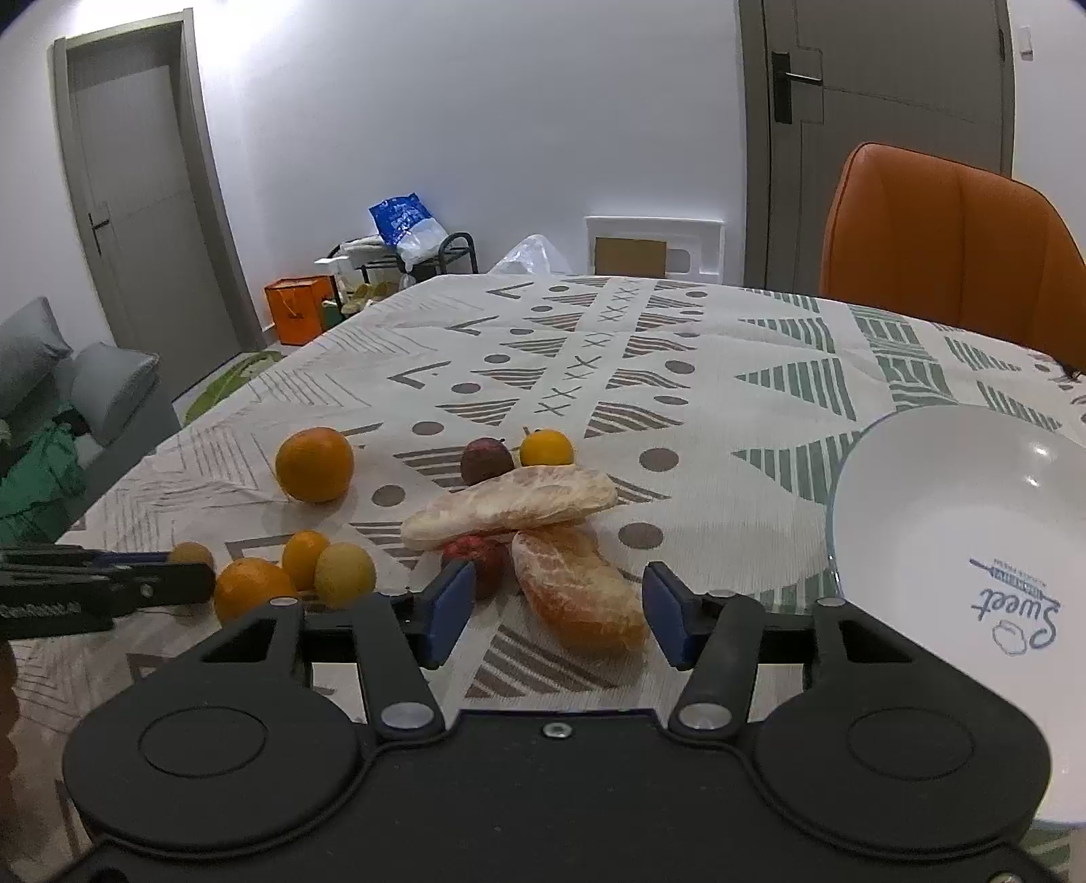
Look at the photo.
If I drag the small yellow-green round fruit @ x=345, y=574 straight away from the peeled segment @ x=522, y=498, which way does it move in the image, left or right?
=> Left
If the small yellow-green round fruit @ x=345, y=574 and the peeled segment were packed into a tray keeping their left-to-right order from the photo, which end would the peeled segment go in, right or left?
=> Right
